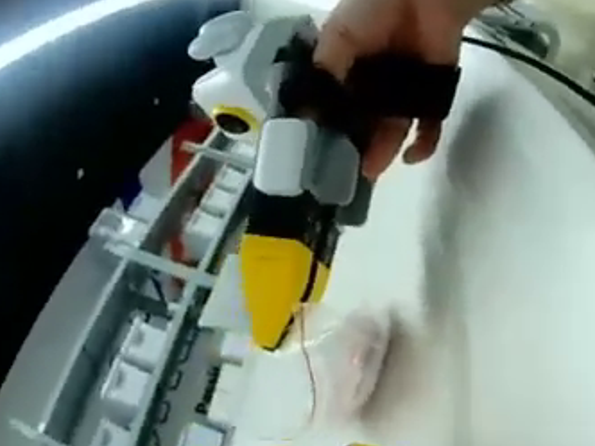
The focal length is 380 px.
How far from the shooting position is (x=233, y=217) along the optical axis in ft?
12.059

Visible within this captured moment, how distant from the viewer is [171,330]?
2.402 meters

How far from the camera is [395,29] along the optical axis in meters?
0.180

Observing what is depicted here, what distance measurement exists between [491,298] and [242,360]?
2.696m

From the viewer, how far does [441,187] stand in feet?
0.908

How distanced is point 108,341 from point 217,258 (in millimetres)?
1212

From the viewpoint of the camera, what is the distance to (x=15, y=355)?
256.8 cm

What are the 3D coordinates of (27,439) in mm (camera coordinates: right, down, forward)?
(-2194, 1575, 2061)

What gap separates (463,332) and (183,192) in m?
3.686

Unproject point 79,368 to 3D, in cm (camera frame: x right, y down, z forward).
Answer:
(-156.2, 95.1, 221.5)

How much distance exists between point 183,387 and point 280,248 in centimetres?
303.5

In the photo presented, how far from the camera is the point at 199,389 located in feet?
9.141

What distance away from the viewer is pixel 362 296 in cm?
38.1

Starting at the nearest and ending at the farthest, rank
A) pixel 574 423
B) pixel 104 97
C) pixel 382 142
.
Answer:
pixel 574 423 < pixel 382 142 < pixel 104 97

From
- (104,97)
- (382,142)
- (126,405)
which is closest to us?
(382,142)

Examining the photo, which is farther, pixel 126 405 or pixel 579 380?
pixel 126 405

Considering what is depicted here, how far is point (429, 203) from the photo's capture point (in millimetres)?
294

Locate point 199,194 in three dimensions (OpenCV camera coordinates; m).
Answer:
(-1.096, -0.342, 4.184)

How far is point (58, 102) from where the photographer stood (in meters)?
2.707

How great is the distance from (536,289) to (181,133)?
5441 millimetres

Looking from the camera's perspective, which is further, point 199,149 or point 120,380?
point 199,149

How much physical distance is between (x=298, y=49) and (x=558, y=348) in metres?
0.184

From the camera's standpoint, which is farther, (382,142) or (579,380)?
(382,142)
